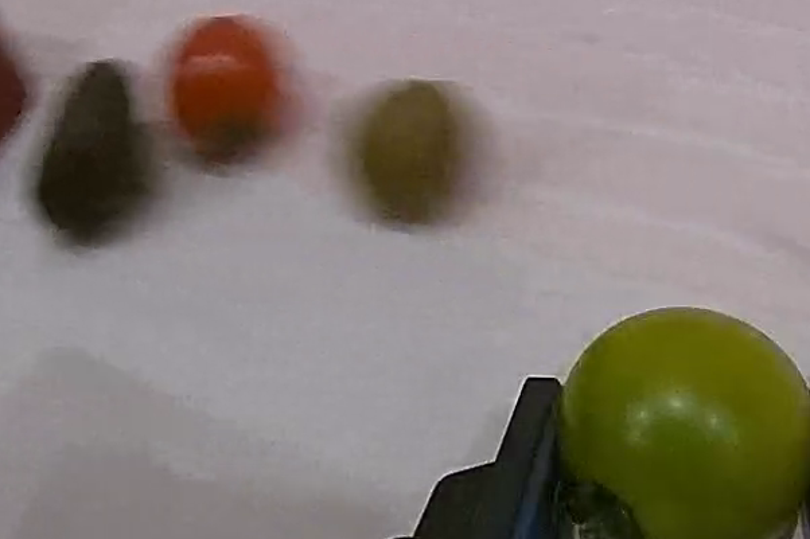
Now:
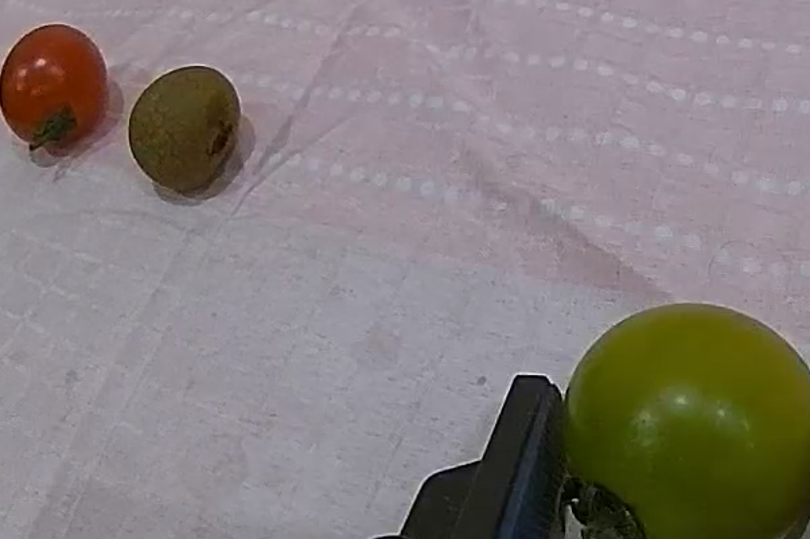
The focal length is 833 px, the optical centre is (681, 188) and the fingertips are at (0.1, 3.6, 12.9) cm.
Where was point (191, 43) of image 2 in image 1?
[379, 46]
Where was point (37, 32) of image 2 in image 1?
[208, 22]
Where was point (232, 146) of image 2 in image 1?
[467, 172]
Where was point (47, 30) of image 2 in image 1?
[223, 21]
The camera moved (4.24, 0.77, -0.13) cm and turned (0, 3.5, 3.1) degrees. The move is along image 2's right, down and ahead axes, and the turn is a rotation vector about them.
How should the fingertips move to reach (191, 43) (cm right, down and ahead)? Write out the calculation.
Same point in image 1: (379, 46)
Lens distortion: too large to triangulate
Depth by eye ≈ 18.8 cm
Right of the camera ≈ -12.8 cm
Down from the camera ≈ -3.8 cm
Offset = (right, down, depth) - fingertips = (-12.8, -3.8, 18.8) - (0.1, 3.6, 12.9) = (-12.9, -7.4, 5.9) cm
Between the fingers? no
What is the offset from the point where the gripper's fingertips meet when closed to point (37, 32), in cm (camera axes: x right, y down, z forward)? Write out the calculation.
Same point in image 1: (208, 22)
Lens distortion: too large to triangulate
Depth by eye ≈ 15.6 cm
Right of the camera ≈ -15.8 cm
Down from the camera ≈ -3.8 cm
Offset = (right, down, depth) - fingertips = (-15.8, -3.8, 15.6) - (0.1, 3.6, 12.9) = (-15.9, -7.4, 2.7) cm
Between the fingers? no
